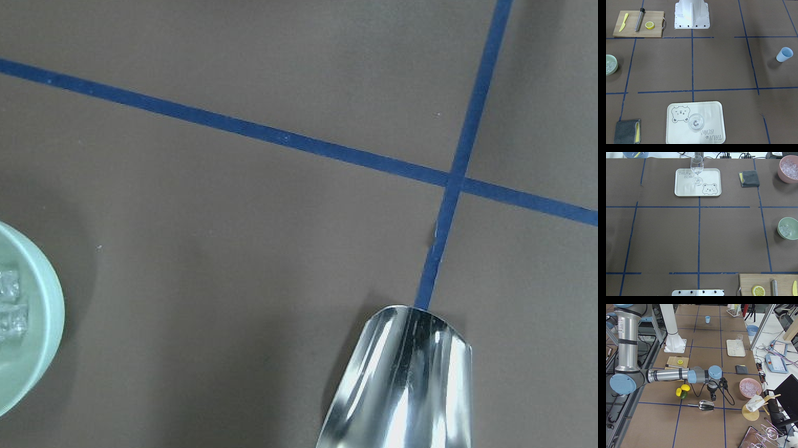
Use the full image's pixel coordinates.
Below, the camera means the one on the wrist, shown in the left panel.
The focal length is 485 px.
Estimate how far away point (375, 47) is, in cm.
32.8
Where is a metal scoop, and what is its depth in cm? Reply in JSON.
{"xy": [397, 414], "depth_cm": 31.1}
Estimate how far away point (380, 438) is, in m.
0.31
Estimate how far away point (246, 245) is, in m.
0.33
